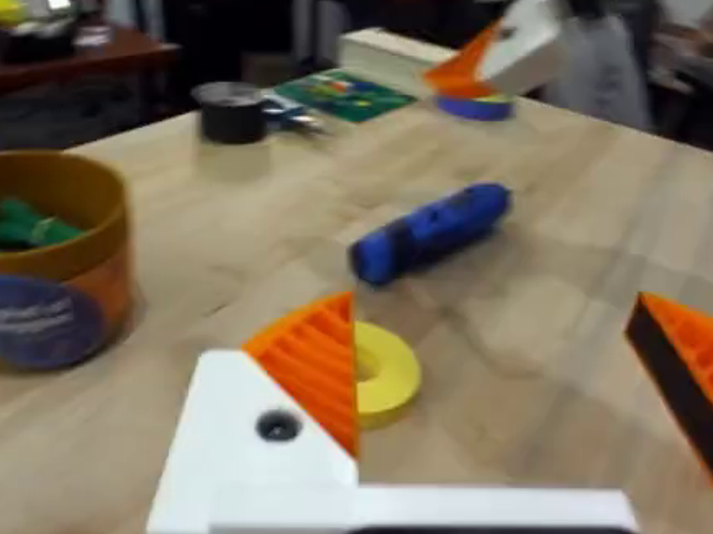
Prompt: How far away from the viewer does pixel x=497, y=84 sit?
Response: The camera is 0.385 metres from pixel x=497, y=84.

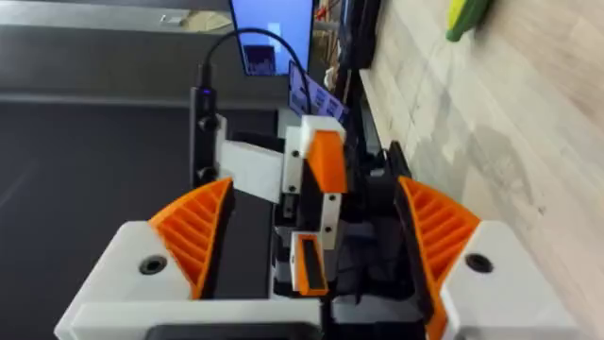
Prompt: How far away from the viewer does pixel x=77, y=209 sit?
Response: The camera is 2.589 metres from pixel x=77, y=209.

